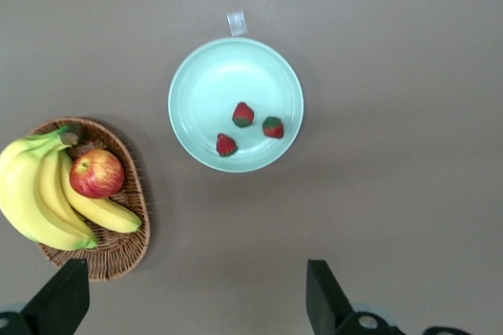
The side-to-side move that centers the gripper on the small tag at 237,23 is 3.1 cm right.
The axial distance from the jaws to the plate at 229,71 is 39.6 cm.
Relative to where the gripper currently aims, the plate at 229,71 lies 2.0 cm right and 11.1 cm up.
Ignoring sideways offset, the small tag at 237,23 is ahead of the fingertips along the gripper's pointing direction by 39.1 cm.
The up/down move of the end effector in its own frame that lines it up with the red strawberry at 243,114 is 4.8 cm up.
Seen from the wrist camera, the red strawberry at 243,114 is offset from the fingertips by 4.1 cm right.
